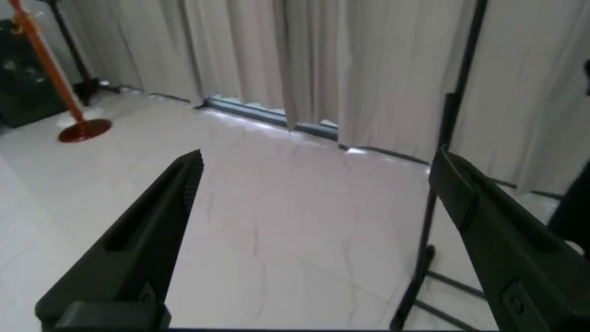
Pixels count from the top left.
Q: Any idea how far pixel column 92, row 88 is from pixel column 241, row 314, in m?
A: 3.16 m
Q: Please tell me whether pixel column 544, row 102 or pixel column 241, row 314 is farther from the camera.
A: pixel column 544, row 102
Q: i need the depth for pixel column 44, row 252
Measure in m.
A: 1.36 m
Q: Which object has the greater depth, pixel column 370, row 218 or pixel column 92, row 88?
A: pixel column 92, row 88
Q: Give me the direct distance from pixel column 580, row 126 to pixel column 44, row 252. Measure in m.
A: 2.42 m
